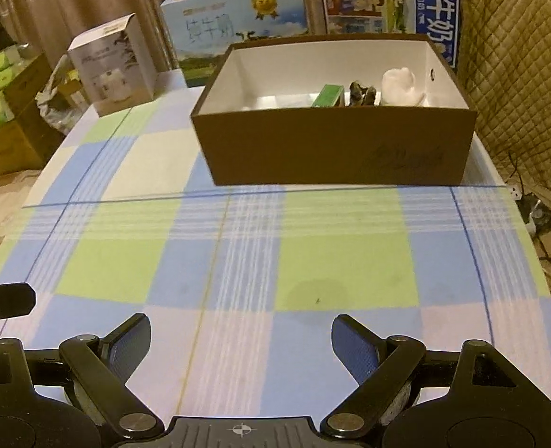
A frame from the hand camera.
Distance between the point at (221, 324) and the point at (546, 221) please
Give it in cm.
Answer: 81.9
Distance between the point at (168, 238) and the point at (38, 288) please
Give it in cm.
Answer: 20.2
Distance between the point at (440, 307) and the point at (539, 231) please
Give it in cm.
Answer: 62.5
